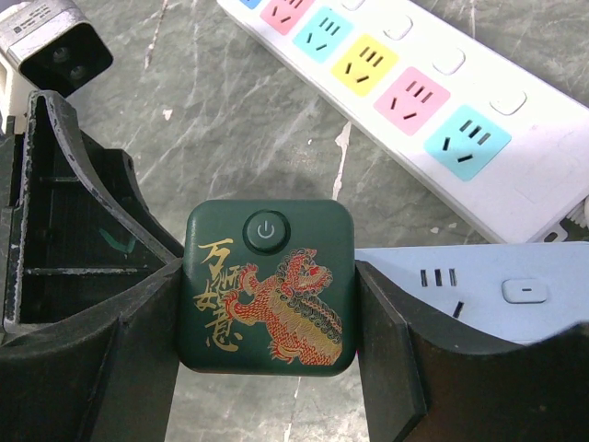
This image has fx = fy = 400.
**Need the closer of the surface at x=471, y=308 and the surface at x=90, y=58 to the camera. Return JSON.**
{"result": "surface at x=471, y=308"}

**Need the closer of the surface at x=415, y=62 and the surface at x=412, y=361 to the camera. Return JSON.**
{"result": "surface at x=412, y=361"}

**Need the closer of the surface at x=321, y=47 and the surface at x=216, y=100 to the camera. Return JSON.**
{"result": "surface at x=321, y=47"}

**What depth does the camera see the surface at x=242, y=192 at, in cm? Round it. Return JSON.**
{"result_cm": 32}

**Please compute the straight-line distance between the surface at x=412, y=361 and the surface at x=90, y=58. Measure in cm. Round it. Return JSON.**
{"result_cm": 22}

